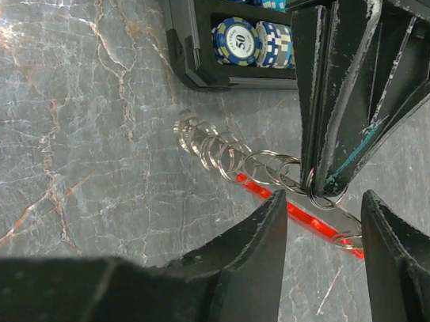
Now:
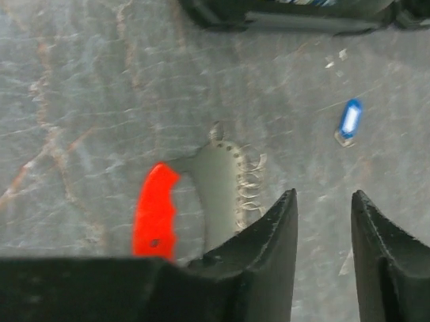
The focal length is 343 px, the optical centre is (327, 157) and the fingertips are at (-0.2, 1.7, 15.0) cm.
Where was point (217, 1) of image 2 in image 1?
[205, 69]
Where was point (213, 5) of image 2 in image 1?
[201, 72]
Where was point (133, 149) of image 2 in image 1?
[125, 193]
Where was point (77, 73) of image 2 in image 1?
[81, 128]
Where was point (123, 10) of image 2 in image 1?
[125, 75]
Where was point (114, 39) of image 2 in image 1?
[115, 99]
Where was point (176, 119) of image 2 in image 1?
[165, 166]
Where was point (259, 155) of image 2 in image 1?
[240, 199]
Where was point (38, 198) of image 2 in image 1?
[37, 238]
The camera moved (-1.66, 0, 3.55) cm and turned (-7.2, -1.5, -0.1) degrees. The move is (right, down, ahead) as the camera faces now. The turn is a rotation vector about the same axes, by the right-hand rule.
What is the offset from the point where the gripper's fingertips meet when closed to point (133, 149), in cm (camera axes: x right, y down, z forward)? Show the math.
In image 1: (125, 193)
Lens distortion: small
Without the rotation = (125, 193) rotated by (7.2, 1.5, 0.1) degrees = (138, 149)
Shift in x = 138 - 133 = 5 px, too small to triangulate
Depth ≈ 23.9 cm
Right of the camera = (x - centre x) · depth / focal length = (133 - 327) · 23.9 / 343 = -13.5 cm
Down from the camera = (y - centre y) · depth / focal length = (149 - 157) · 23.9 / 343 = -0.6 cm
From the fingertips = (right, down, depth) - fingertips = (-13.5, -0.6, 23.9) - (-0.2, 1.7, 15.0) = (-13.3, -2.3, 8.9) cm
Between the fingers? no
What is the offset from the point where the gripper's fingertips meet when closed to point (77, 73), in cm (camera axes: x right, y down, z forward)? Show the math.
In image 1: (81, 128)
Lens distortion: small
Without the rotation = (81, 128) rotated by (7.2, 1.5, 0.1) degrees = (90, 84)
Shift in x = 90 - 77 = 13 px
Pixels from centre = 90 - 327 = -237 px
Depth = (focal length · move right - pixels from centre · move ahead) / shift = (343 · (-1.66) - (-237) · 3.55) / 13 = (-569.38 - (-841.35)) / 13 = 271.97 / 13 = 20.9 cm
Right of the camera ≈ -15.4 cm
Down from the camera ≈ -5.2 cm
From the fingertips = (right, down, depth) - fingertips = (-15.4, -5.2, 20.9) - (-0.2, 1.7, 15.0) = (-15.2, -6.9, 5.9) cm
Between the fingers? no
